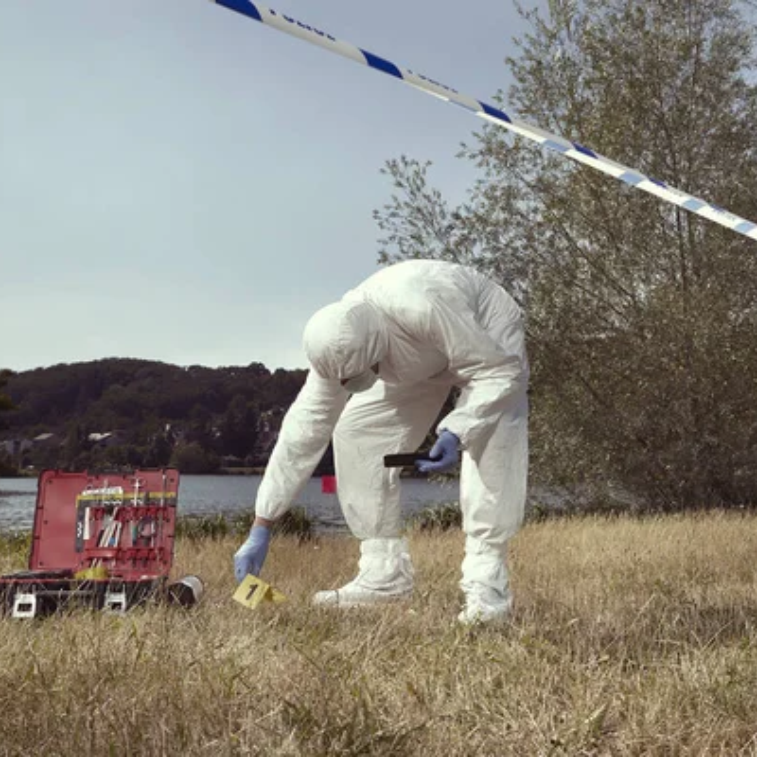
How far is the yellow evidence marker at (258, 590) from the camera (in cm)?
434.4
